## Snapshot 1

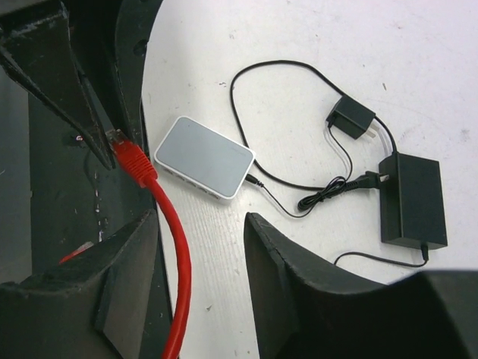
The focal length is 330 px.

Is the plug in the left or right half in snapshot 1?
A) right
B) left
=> A) right
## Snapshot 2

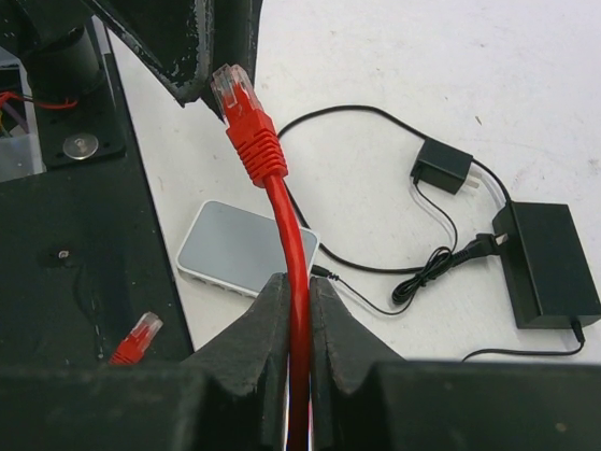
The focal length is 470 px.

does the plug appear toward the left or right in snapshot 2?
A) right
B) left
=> A) right
